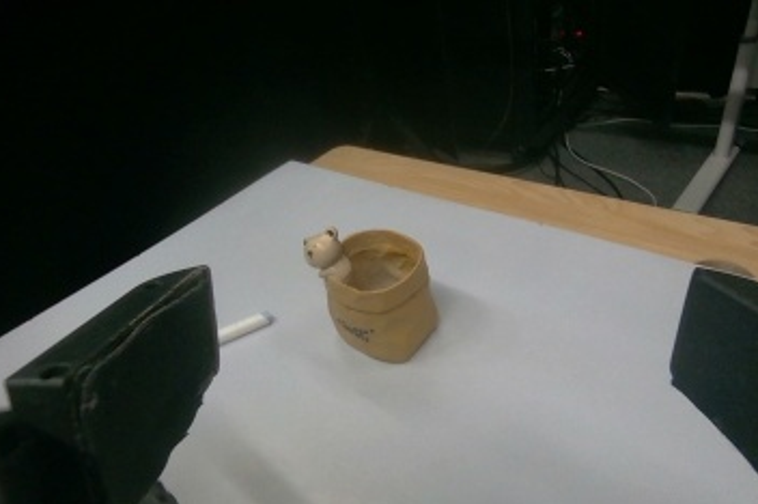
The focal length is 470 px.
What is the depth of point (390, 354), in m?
0.348
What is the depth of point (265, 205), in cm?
59.9
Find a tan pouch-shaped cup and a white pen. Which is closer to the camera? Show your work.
Tan pouch-shaped cup: pixel (382, 302), depth: about 31.7 cm
White pen: pixel (255, 322), depth: about 41.2 cm
Compare the depths: 31.7 < 41.2
Closer to the camera: tan pouch-shaped cup
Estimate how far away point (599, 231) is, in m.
0.462
